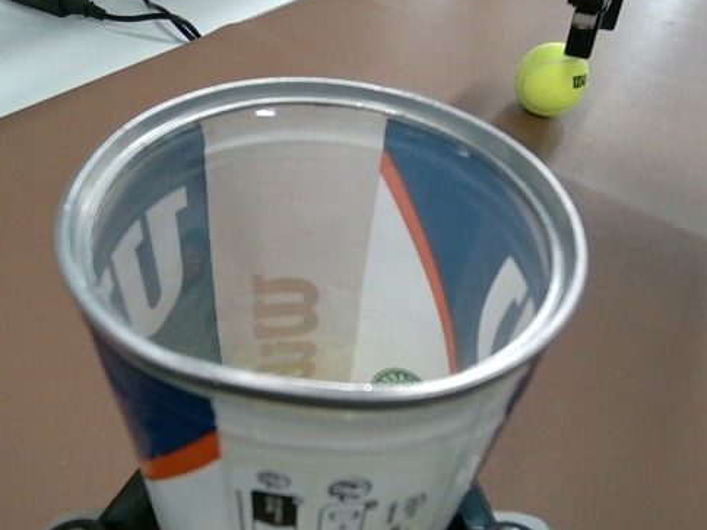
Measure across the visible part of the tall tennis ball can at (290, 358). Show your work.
Physical size ≈ 8.3 cm
Endpoints: (126, 421), (585, 248)
Size in the image = √((585 - 126)² + (421 - 248)²) = 491 px
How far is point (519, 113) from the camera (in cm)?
56.5
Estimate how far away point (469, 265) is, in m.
0.13
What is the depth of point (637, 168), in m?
0.51
